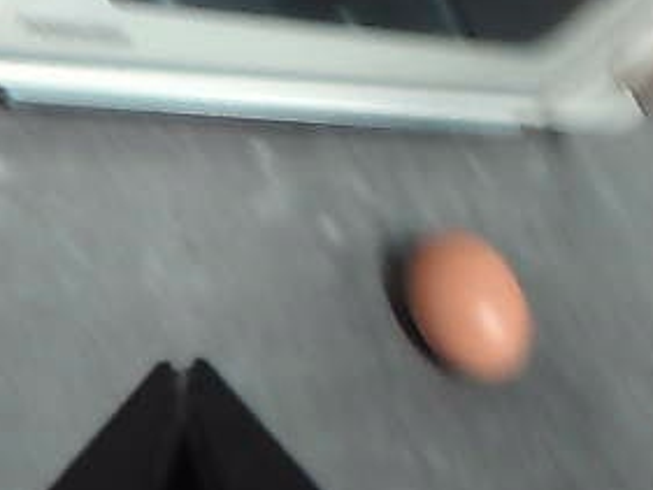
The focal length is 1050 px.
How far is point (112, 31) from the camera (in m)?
0.376
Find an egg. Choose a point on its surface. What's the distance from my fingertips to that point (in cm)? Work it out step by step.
Where the fingertips would meet: pixel (193, 389), depth ≈ 12.3 cm
Egg: pixel (468, 305), depth ≈ 41.5 cm
Ahead = object depth − fingertip depth = 41.5 − 12.3 = 29.2 cm
Right of the fingertips ≈ 11.0 cm
Down from the fingertips ≈ 3.7 cm
Total distance = √(ahead² + right² + down²) = √(29.2² + 11.0² + 3.7²) = 31.4 cm
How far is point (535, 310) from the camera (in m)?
0.481
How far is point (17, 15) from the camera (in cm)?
35.4
